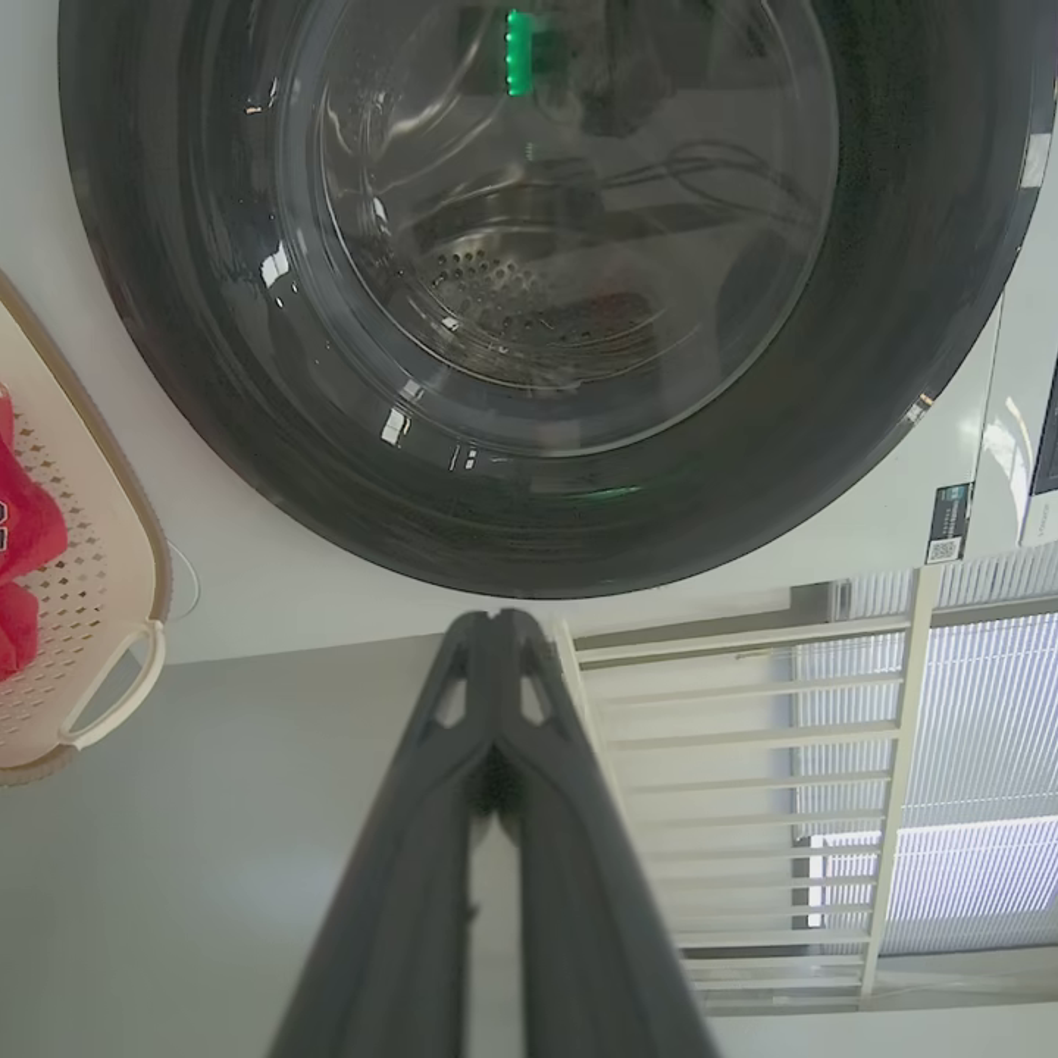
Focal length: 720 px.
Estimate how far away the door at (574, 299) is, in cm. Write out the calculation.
Actual size ≈ 45.3 cm
Edge pixels: (113, 299), (997, 299)
Size in the image = 997 − 113 = 884 px
Distance from the camera = focal length × actual size ÷ size in the image = 720 × 45.3 ÷ 884 = 36.9 cm
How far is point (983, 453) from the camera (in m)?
0.43
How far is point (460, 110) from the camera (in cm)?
39.2
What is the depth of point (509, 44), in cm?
36.8
